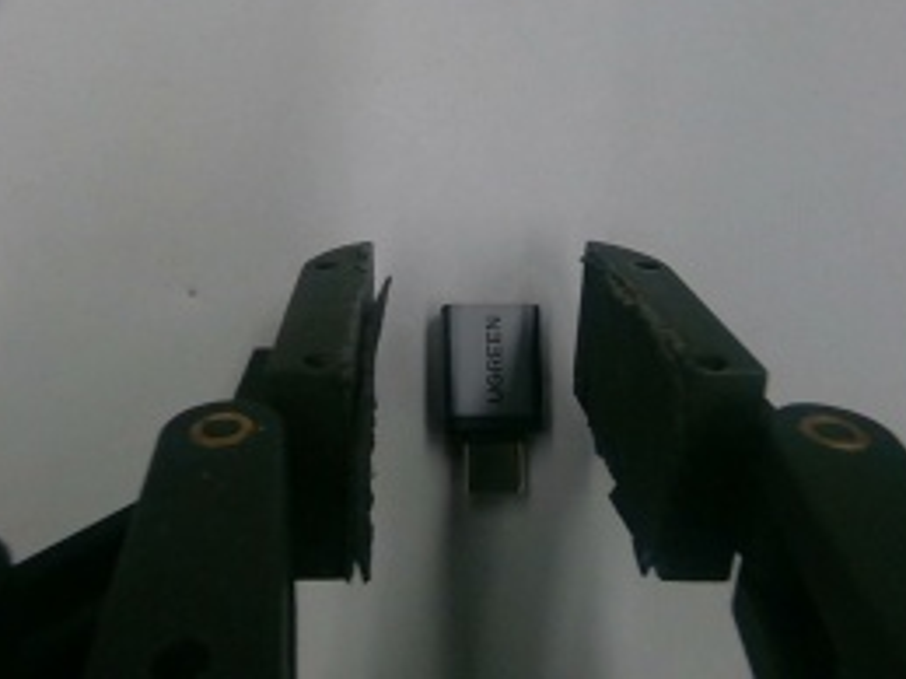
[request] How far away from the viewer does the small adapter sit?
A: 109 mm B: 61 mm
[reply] A
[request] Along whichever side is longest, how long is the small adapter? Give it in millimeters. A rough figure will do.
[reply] 26 mm.
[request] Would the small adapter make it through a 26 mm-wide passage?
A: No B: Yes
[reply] B
